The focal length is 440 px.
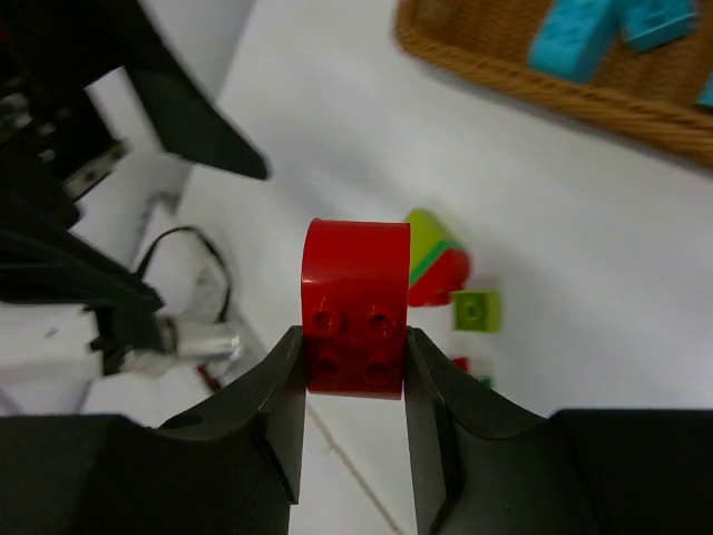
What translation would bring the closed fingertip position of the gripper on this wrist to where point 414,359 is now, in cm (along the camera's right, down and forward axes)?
(1.6, 0.1, -3.5)

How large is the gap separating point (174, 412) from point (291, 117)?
463mm

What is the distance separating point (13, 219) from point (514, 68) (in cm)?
28.3

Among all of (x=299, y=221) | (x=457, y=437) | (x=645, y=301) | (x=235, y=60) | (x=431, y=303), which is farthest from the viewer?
(x=235, y=60)

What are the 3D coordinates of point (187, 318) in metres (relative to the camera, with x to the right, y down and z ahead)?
(-0.220, 0.056, 0.543)

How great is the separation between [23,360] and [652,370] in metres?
0.52

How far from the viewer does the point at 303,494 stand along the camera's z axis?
0.47m

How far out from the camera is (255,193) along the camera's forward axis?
0.56 m

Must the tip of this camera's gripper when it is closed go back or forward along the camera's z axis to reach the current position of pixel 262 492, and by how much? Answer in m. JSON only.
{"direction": "back", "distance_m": 0.075}

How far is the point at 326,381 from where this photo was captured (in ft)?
0.44

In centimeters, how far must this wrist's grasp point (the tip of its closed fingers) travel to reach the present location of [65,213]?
16.8

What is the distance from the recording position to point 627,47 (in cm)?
28.8

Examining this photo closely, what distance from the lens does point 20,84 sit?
0.19 meters

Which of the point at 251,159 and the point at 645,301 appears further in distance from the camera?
the point at 645,301

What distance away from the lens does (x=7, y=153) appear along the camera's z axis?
185 mm

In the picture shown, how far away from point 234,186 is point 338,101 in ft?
0.67

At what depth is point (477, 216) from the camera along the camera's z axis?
36.1cm

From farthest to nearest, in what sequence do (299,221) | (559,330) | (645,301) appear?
(299,221) > (559,330) > (645,301)

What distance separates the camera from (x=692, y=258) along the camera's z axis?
10.43 inches

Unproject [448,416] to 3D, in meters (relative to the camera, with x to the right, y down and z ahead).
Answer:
(0.015, 0.025, 0.077)

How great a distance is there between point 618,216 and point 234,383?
0.945 ft

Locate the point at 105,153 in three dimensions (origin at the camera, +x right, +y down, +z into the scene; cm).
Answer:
(-14.0, -6.5, 23.5)

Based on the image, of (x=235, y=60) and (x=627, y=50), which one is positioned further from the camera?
(x=235, y=60)

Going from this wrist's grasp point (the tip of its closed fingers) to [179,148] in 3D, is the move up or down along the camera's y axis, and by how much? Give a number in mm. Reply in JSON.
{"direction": "up", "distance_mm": 91}

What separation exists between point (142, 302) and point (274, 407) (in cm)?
12.4

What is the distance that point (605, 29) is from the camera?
276 mm

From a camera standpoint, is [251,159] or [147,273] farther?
[147,273]
